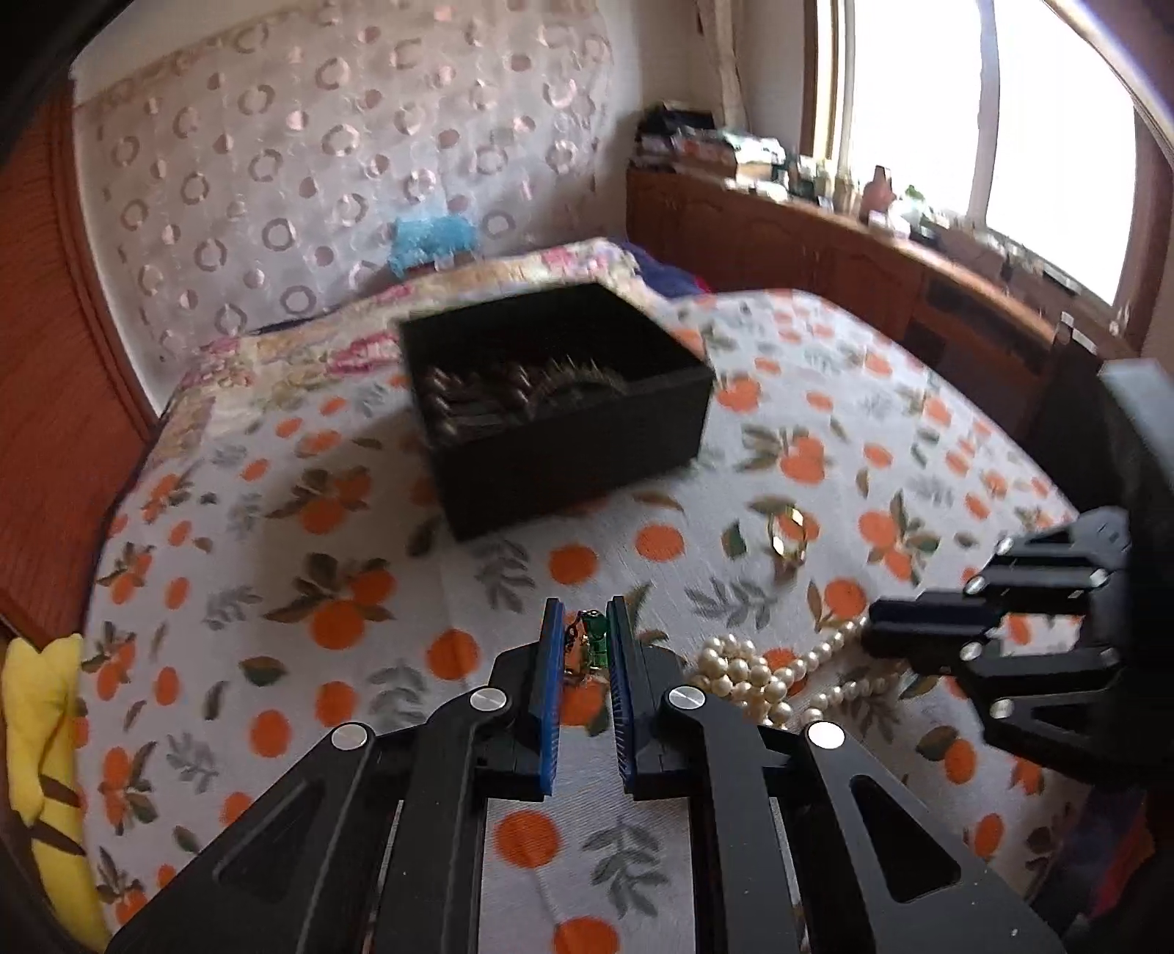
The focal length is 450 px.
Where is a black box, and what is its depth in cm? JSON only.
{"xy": [556, 461], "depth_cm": 18.4}
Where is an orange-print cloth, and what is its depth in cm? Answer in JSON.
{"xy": [287, 588], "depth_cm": 17.6}
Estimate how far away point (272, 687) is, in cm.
14.2
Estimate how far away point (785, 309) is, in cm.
37.7
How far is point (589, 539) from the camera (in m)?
0.197
